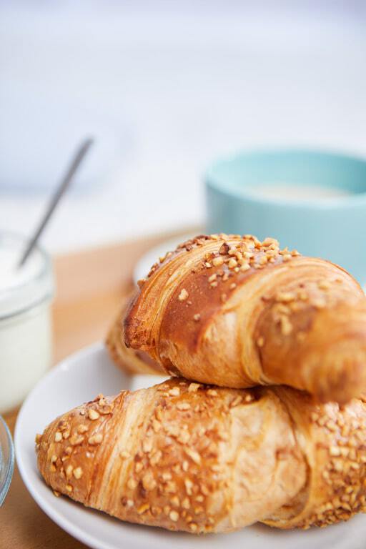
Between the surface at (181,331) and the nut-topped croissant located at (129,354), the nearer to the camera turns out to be the surface at (181,331).
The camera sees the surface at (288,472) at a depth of 403 mm.
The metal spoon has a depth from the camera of 529 mm.
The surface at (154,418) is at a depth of 418 mm.
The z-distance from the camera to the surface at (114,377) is 506 mm.
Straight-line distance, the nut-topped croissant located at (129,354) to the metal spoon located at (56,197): 96 mm.
